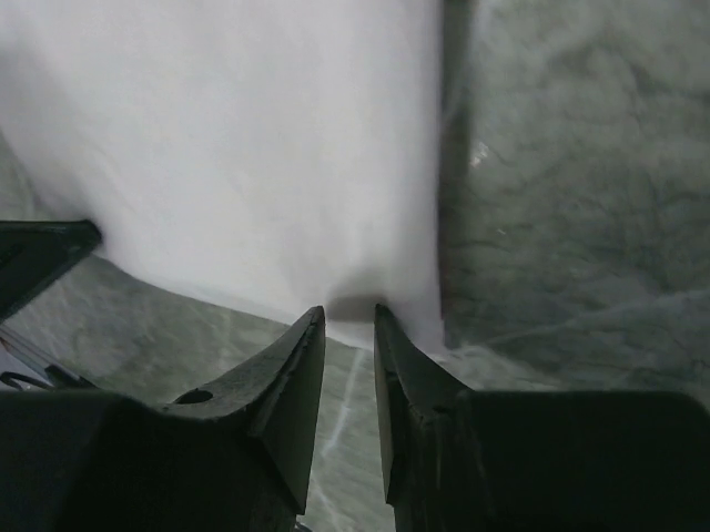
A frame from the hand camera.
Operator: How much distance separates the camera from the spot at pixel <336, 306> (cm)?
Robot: 16.3 cm
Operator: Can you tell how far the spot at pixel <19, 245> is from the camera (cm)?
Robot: 23.8 cm
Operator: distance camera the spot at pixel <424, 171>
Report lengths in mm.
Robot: 121 mm
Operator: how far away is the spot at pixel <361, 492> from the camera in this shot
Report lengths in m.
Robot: 0.241 m
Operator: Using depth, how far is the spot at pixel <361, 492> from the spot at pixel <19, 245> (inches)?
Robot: 9.2 in
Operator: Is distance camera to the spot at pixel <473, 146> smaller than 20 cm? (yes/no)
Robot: Yes
